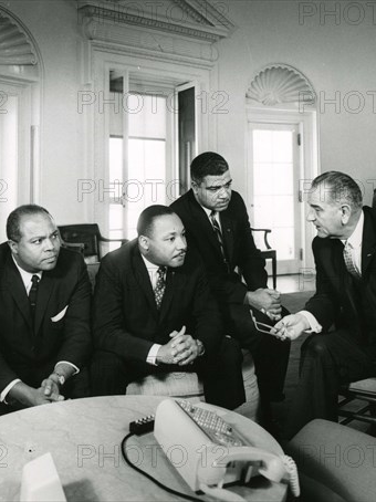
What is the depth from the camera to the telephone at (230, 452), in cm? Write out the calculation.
Edge pixels: (156, 408), (298, 495)
True span across the line of sight: about 35.4 cm
Span in the image = sqrt((298 - 156)^2 + (495 - 408)^2) = 167 px
Focal length: about 560 px
Distance = focal length * true span / span in the image = 560 * 35.4 / 167 = 118.7 cm
